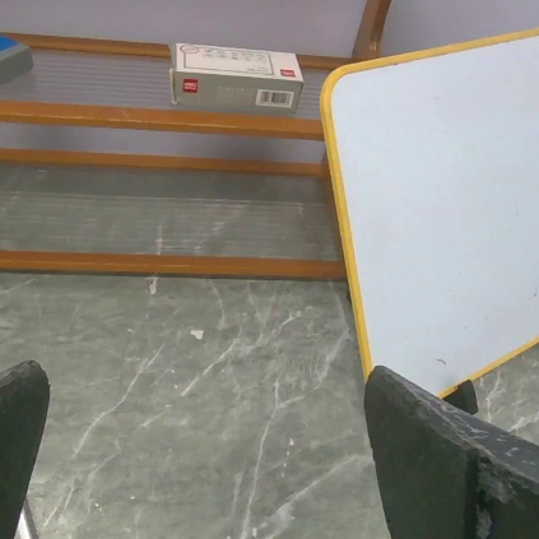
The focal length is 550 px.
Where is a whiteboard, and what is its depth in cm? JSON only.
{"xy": [473, 134], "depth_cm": 44.0}
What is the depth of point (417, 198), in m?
0.422
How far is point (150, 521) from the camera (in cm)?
40.9
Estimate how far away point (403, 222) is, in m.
0.420
